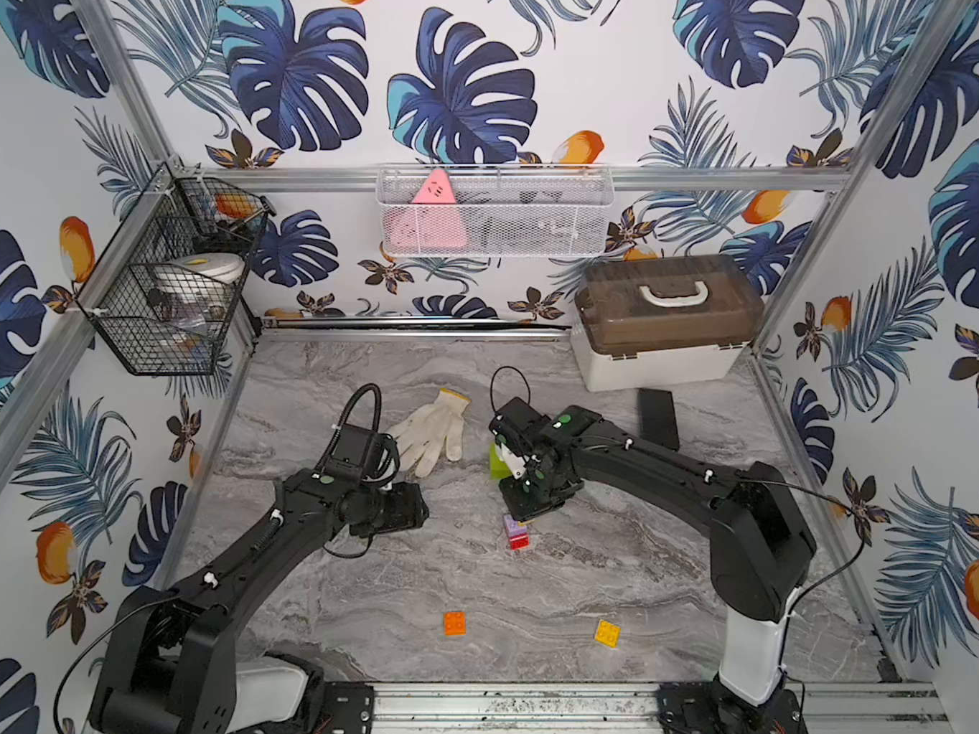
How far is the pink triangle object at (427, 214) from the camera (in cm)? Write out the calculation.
Edge pixels: (427, 178), (427, 251)
Actual size ≈ 11.9 cm
Apparent size = 251 − 178 = 73 px
Focal length ≈ 540 px
Depth = focal length × actual size ÷ apparent size = 540 × 11.9 ÷ 73 = 88.0 cm
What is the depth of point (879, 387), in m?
0.900
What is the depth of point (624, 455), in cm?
59.1
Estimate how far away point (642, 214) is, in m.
1.033
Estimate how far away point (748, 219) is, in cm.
103.5
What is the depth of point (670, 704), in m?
0.763
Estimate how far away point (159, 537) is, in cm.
94.9
